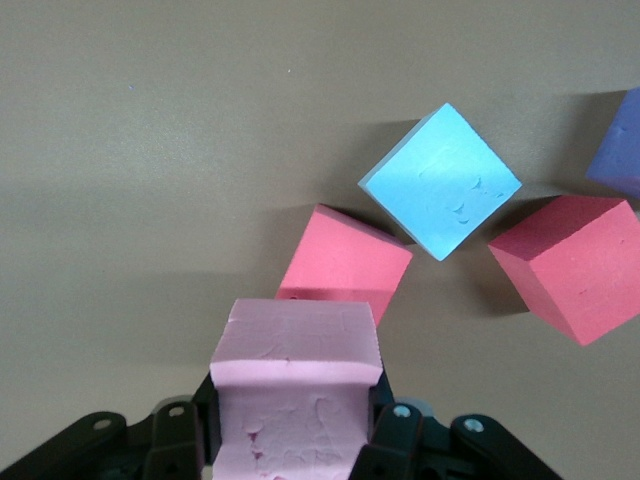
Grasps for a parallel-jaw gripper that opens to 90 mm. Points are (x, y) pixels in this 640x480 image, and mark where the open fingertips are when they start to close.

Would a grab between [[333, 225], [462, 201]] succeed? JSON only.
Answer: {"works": false, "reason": "finger_hits_object"}

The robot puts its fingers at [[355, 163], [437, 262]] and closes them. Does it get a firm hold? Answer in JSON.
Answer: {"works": true}

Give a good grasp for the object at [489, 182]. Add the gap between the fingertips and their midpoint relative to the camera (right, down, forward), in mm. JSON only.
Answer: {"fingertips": [[381, 234], [480, 130]], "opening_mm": 85, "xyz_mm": [65, -37, 236]}

